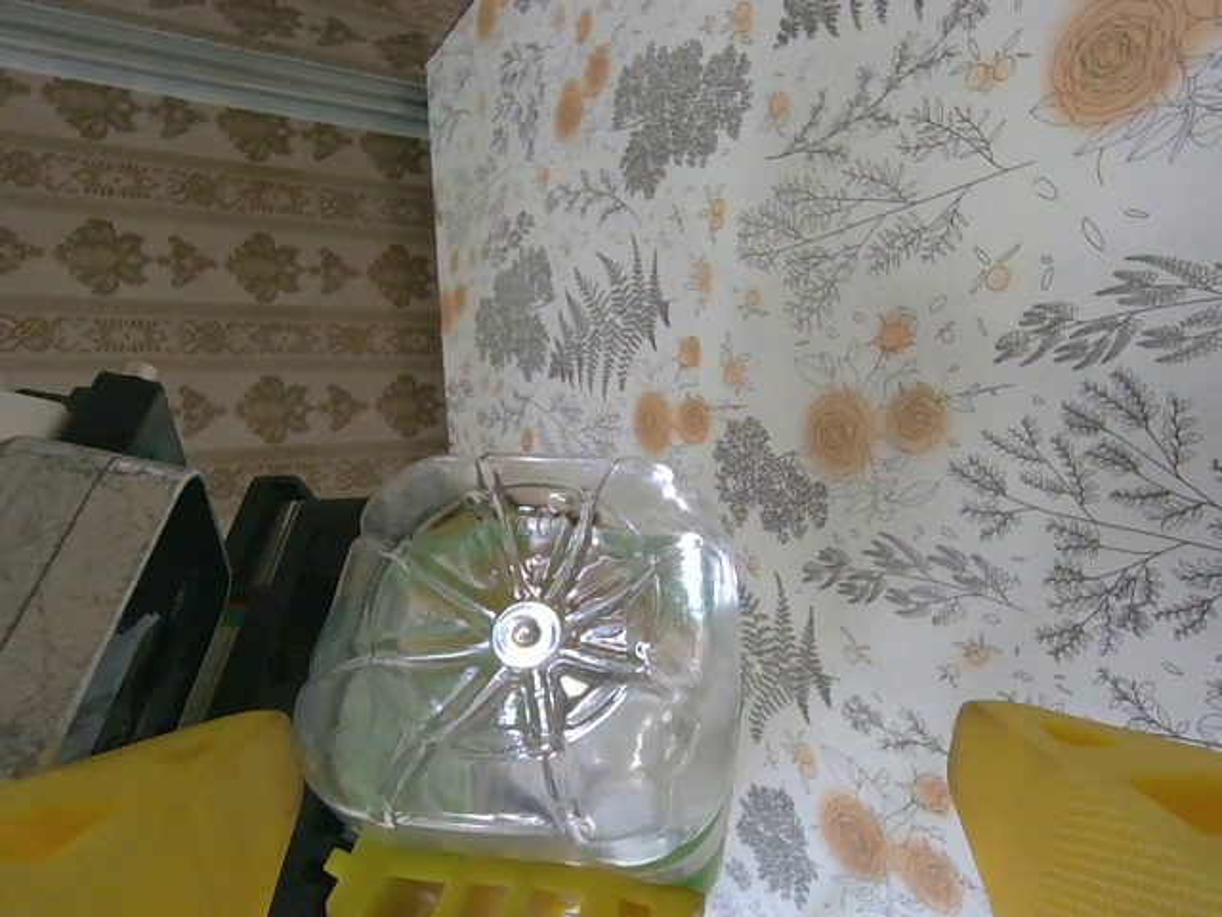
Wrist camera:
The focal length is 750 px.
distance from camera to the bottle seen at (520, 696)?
96 mm
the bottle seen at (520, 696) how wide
57 mm
